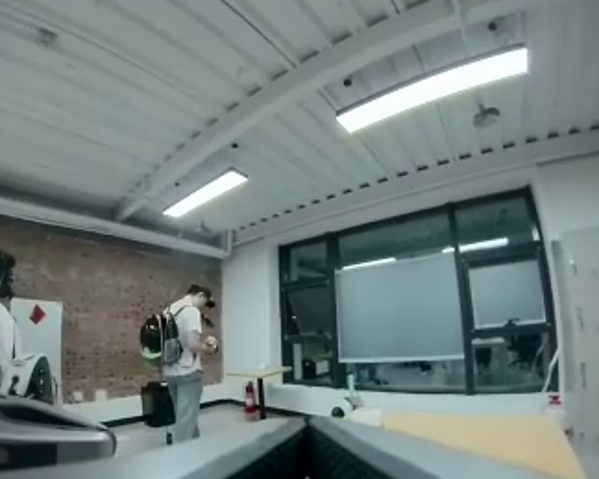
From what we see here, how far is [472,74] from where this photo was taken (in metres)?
1.287

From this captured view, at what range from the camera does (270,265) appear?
12.972ft

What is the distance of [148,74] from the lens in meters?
1.575

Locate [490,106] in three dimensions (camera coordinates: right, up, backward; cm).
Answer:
(149.9, 110.2, -189.4)

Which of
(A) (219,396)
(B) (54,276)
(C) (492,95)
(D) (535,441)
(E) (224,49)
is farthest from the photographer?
(A) (219,396)

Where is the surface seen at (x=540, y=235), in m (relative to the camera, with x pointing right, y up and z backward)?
(2.426, 0.107, -2.300)

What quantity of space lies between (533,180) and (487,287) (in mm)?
1193

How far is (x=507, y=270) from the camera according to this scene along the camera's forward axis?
2454 millimetres

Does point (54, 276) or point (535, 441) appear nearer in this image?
point (535, 441)

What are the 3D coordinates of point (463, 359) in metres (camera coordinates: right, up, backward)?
(1.708, -1.212, -2.465)

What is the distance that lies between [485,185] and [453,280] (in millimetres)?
1058

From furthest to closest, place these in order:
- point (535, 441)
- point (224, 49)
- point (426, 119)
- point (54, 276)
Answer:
1. point (54, 276)
2. point (426, 119)
3. point (224, 49)
4. point (535, 441)

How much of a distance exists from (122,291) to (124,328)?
1.520ft

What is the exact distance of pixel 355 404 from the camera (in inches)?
103.25

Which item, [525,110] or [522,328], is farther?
[522,328]

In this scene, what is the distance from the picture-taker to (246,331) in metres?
3.850

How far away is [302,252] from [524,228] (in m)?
2.838

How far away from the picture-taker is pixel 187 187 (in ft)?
9.862

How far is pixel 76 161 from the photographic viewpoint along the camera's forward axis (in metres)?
2.237

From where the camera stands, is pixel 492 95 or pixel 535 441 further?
pixel 492 95

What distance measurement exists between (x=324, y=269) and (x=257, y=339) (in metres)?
1.358

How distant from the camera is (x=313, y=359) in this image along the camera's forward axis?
11.661 ft

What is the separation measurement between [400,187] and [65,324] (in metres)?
4.027
